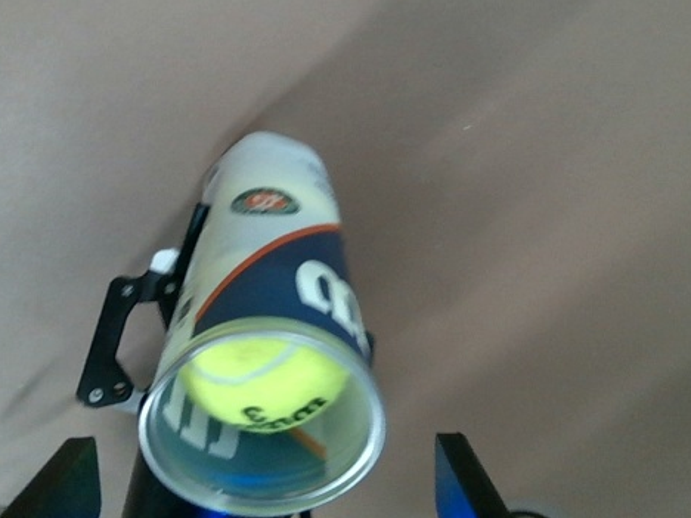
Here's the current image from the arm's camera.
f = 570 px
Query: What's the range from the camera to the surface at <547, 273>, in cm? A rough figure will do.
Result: 43
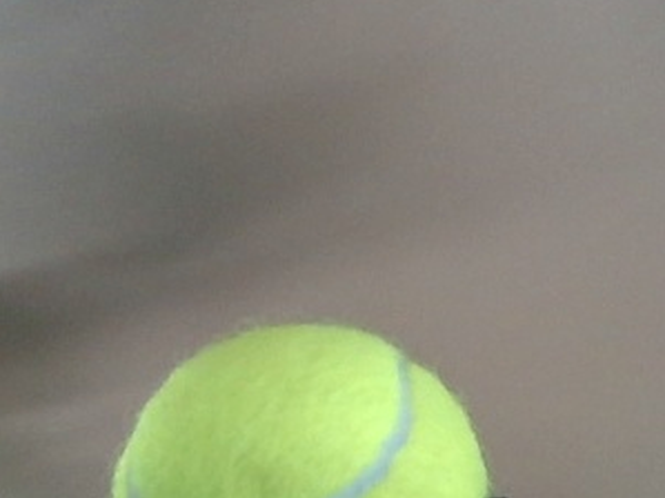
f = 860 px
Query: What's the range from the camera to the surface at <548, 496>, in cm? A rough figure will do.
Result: 46
